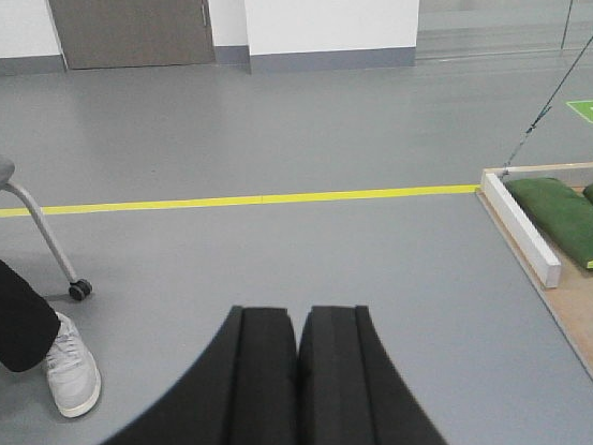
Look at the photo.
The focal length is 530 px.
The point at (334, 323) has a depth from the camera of 12.8 centimetres.
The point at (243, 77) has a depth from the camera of 301.4 centimetres.
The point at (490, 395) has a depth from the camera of 115.5 centimetres.
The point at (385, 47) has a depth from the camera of 298.3 centimetres.
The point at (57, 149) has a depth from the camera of 234.4 centimetres.
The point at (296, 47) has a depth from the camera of 298.0 centimetres.
